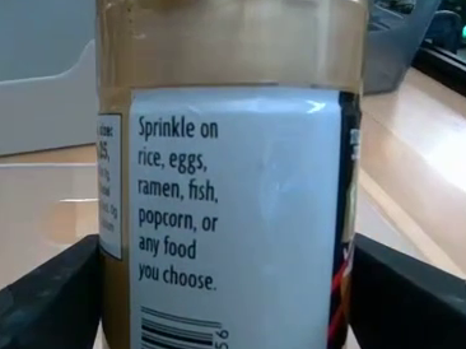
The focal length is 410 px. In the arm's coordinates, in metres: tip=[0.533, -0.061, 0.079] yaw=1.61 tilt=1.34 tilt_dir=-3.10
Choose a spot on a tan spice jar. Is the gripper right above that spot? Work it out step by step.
Tan spice jar: pixel (228, 187)
Where the gripper would land: (217, 257)
Gap right in the image ≈ -0.001 m
Gap up in the image ≈ -0.022 m (measured parallel to the ground, though from here the point appears above the landing spot)
Image right, in the arm's axes = (cos(yaw), sin(yaw)) = (cos(1.61), sin(1.61)) = (-0.039, 0.999)
Image up, in the arm's axes = (-sin(yaw), cos(yaw)) = (-0.999, -0.039)
Move = gap right × image right + gap up × image up = -0.001 × (-0.039, 0.999) + (-0.022) × (-0.999, -0.039) = (0.022, 0.000) m
Target = tip + move = (0.533, -0.061) + (0.022, 0.000) = (0.555, -0.061) m
Distance to move = √(0.022² + 0.000²) = 0.022 m
Lined up (within 0.02 m)? 0.022 ≥ 0.02, so no
